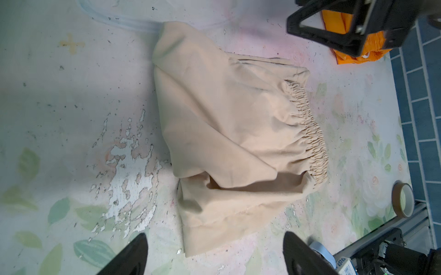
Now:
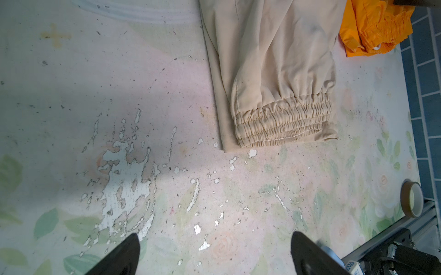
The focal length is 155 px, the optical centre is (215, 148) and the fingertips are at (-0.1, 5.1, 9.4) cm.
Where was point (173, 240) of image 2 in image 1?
[173, 230]
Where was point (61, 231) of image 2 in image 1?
[72, 218]
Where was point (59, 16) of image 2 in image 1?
[75, 27]
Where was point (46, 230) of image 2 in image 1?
[59, 217]
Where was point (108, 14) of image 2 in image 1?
[118, 24]
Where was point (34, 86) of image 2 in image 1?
[52, 87]
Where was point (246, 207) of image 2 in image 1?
[241, 203]
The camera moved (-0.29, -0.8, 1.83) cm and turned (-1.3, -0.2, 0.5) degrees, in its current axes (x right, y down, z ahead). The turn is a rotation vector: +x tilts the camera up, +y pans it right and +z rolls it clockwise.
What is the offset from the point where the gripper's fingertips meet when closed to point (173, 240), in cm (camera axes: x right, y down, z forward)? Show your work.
Same point in image 1: (173, 230)
Lens distortion: small
With the camera's turn undone = (173, 230) rotated by (1.3, 0.2, -0.5) degrees = (175, 226)
Disparity in y = 226 − 240 = -14 px
Pixels from centre = 226 − 148 = 78 px
Depth = (focal length × move down − pixels from centre × move ahead) ÷ disparity = (155 × (-0.8) − 78 × 1.83) ÷ (-14) = (-124 − 142.74) ÷ (-14) = -266.74 ÷ (-14) = 19.1 cm
Right of the camera ≈ -5.1 cm
Down from the camera ≈ 10.4 cm
From the fingertips = (right, down, depth) − fingertips = (-5.1, 10.4, 19.1) − (-0.1, 5.1, 9.4) = (-5.0, 5.3, 9.7) cm
If I closed now, would that point be between the fingertips? no
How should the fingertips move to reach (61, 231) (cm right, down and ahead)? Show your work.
Same point in image 1: (72, 218)
Lens distortion: small
With the camera's turn undone = (72, 218) rotated by (1.3, 0.2, -0.5) degrees = (75, 215)
Disparity in y = 215 − 231 = -16 px
Pixels from centre = 215 − 148 = 67 px
Depth = (focal length × move down − pixels from centre × move ahead) ÷ disparity = (155 × (-0.8) − 67 × 1.83) ÷ (-16) = (-124 − 122.61) ÷ (-16) = -246.61 ÷ (-16) = 15.4 cm
Right of the camera ≈ -15.3 cm
Down from the camera ≈ 7.6 cm
From the fingertips = (right, down, depth) − fingertips = (-15.3, 7.6, 15.4) − (-0.1, 5.1, 9.4) = (-15.2, 2.5, 6.0) cm
If I closed now, would that point be between the fingertips? no
